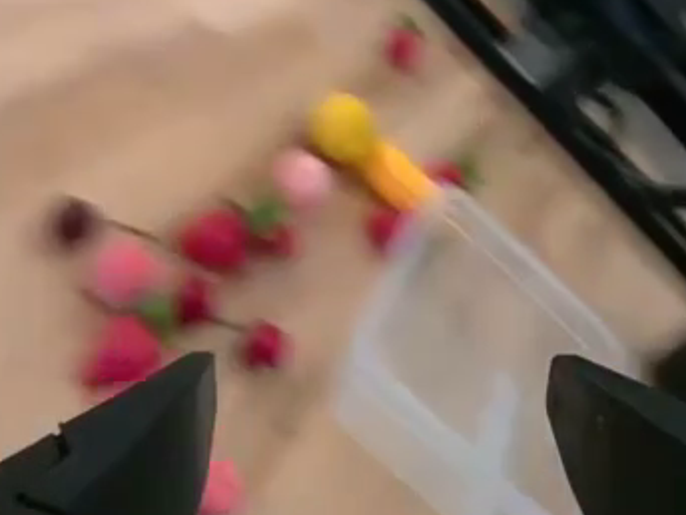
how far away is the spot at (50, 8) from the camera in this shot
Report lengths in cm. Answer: 35.5 centimetres
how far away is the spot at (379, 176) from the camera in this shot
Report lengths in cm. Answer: 42.9 centimetres
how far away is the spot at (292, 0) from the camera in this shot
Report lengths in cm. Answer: 49.0 centimetres
